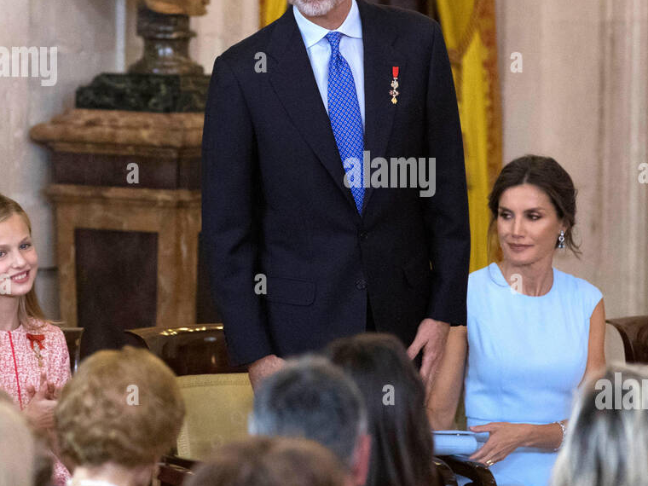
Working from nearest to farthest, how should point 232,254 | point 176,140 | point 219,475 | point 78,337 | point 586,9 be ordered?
point 219,475 < point 232,254 < point 78,337 < point 176,140 < point 586,9

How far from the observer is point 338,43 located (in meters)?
6.70

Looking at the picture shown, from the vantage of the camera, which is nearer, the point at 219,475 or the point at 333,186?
the point at 219,475

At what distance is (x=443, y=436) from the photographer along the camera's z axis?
23.5 feet

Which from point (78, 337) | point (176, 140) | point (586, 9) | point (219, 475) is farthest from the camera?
point (586, 9)

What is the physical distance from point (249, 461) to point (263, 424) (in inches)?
32.0

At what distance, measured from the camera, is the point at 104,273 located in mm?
11595

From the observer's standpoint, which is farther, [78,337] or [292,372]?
[78,337]

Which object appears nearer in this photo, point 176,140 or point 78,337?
point 78,337

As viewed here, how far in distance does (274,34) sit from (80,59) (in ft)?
18.4

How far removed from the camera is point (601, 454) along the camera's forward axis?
4530 mm

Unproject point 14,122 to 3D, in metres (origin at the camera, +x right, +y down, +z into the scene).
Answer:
(-1.24, -0.48, 11.72)

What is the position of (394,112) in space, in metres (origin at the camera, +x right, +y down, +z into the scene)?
(0.16, -0.30, 6.66)

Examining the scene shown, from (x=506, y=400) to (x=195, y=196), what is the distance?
3655mm

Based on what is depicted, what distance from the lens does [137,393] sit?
5031 mm

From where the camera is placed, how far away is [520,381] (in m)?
7.75

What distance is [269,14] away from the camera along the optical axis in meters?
13.2

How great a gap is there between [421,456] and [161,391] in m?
0.47

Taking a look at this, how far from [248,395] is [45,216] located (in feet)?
13.5

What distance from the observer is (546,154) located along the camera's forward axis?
13.3 meters

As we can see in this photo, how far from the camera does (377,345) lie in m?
5.07

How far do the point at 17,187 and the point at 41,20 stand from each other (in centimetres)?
70

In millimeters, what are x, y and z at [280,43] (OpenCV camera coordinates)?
(-101, -458, 6691)
